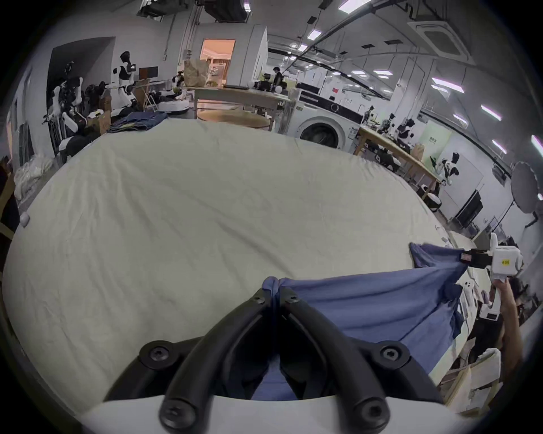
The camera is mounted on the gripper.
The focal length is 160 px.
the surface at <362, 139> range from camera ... 1197 mm
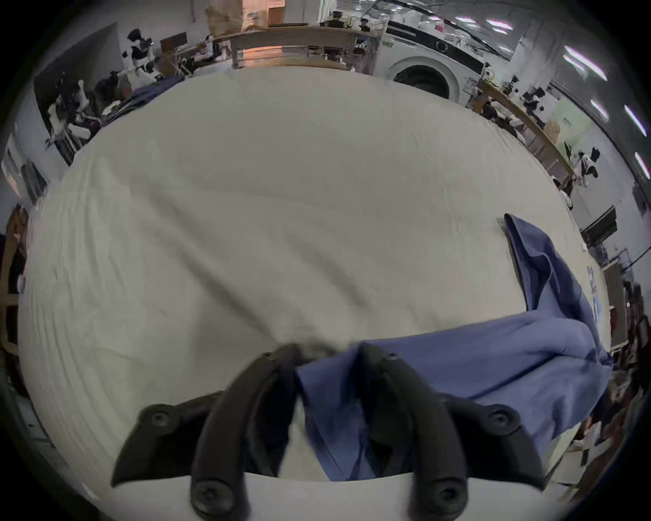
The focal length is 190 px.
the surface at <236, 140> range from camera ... 171 mm
